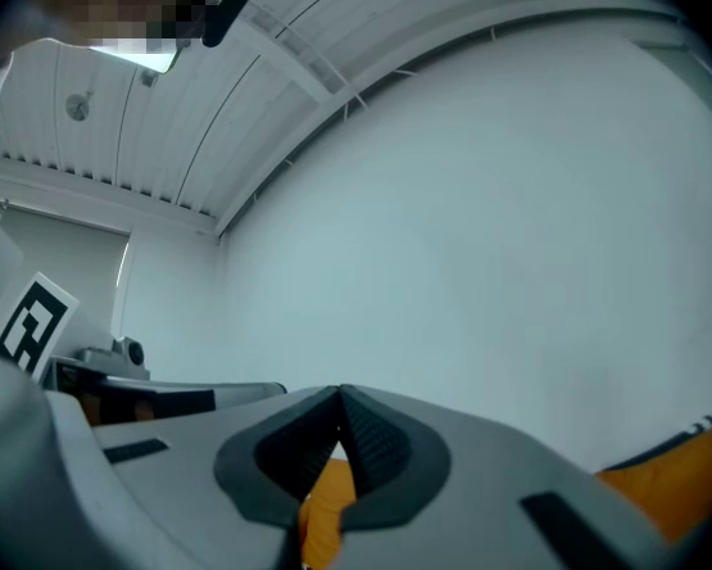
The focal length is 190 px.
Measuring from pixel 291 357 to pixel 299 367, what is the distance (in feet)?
0.252

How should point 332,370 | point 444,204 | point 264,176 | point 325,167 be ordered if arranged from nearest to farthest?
point 444,204
point 332,370
point 325,167
point 264,176

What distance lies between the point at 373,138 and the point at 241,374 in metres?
1.775

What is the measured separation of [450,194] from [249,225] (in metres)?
1.598

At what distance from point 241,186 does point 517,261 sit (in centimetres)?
211.1

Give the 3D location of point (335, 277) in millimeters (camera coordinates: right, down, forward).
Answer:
(-94, -32, 879)

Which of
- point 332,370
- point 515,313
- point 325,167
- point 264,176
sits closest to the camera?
point 515,313

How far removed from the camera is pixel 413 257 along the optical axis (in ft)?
2.273

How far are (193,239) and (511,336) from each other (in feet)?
8.080

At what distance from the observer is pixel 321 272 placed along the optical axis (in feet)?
3.076

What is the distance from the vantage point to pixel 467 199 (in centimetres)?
61.1

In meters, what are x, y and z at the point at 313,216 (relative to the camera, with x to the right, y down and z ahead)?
(-0.239, -0.394, 1.055)

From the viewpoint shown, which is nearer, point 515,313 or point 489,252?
point 515,313

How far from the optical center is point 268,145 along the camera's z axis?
51.12 inches

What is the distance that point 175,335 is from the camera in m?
1.208

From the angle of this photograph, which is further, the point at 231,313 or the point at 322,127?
the point at 231,313

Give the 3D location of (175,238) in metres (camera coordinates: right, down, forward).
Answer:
(-1.770, -0.478, 1.430)

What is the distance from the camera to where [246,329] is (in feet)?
4.108

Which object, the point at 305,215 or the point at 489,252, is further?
the point at 305,215

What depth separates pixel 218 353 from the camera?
57.08 inches

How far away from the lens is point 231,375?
51.60 inches

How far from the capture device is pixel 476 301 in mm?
547

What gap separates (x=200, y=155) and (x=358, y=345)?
76.66 inches
